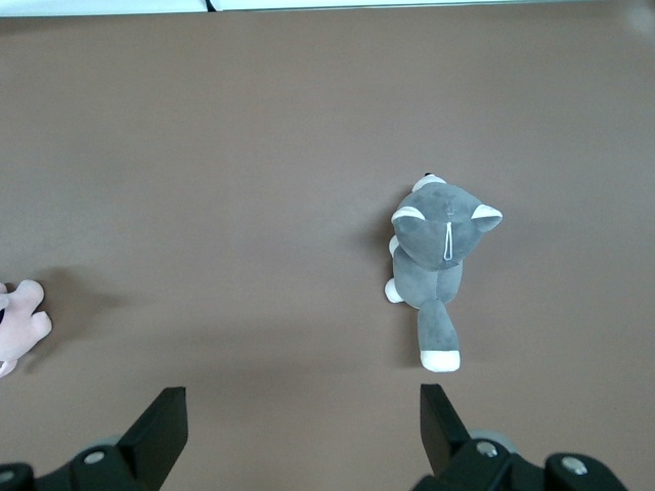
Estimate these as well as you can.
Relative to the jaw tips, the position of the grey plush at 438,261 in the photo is higher.
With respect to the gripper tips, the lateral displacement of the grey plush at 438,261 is 15.5 cm to the right.
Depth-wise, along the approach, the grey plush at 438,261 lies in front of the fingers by 35.1 cm.
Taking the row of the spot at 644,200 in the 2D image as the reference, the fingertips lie below it.
